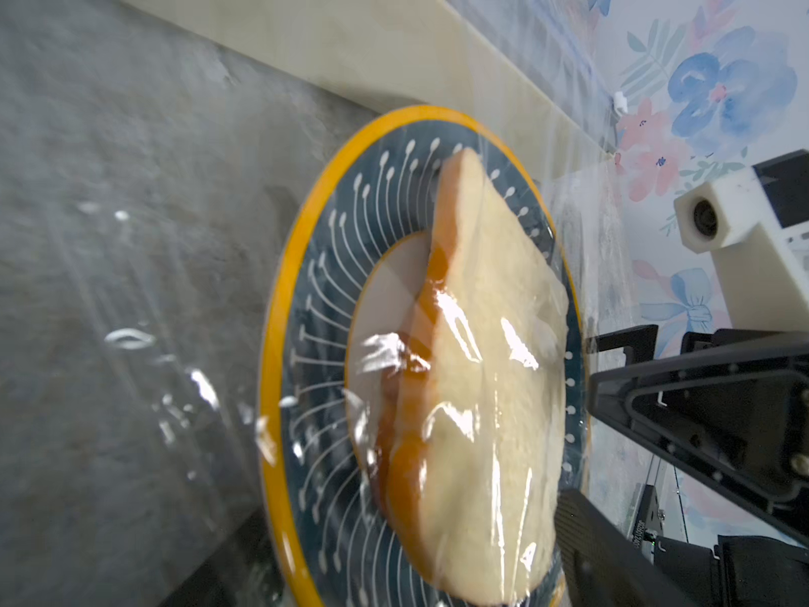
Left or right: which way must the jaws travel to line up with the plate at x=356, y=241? Left.
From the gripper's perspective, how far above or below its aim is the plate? 57 millimeters up.
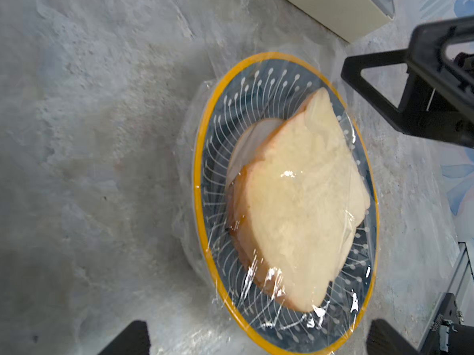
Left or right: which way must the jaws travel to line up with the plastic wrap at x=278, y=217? Right.
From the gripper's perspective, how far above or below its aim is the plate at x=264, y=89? 54 millimeters up.
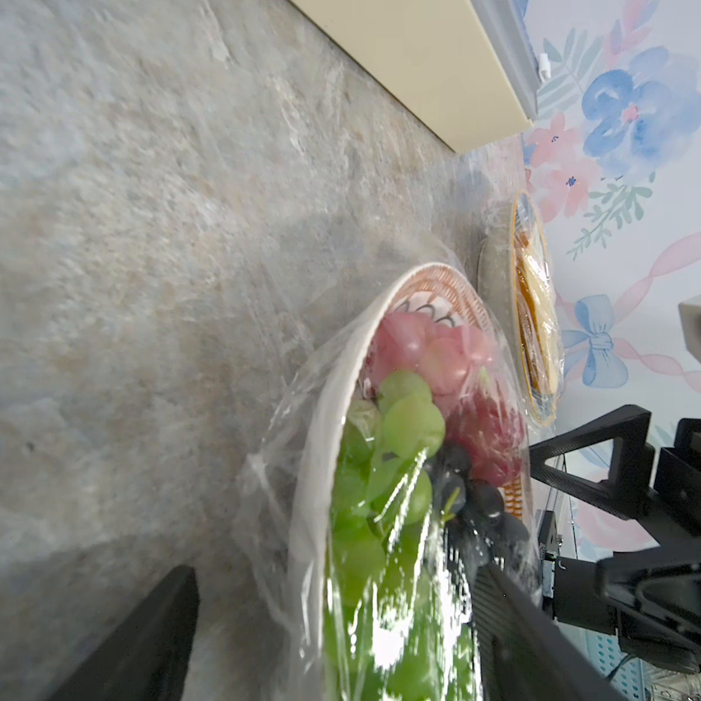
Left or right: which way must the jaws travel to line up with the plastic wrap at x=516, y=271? Right.
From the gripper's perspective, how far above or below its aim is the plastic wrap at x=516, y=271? 6 millimeters up.
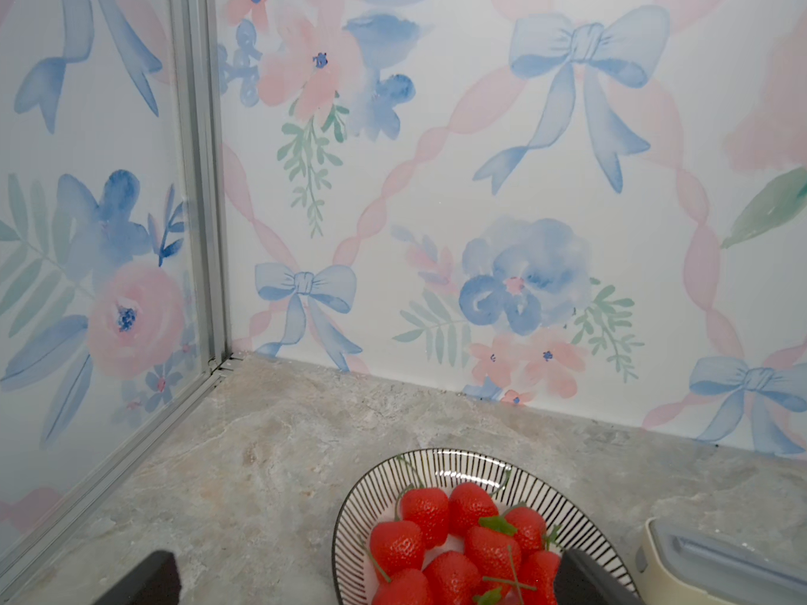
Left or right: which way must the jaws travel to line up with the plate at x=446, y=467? Right.
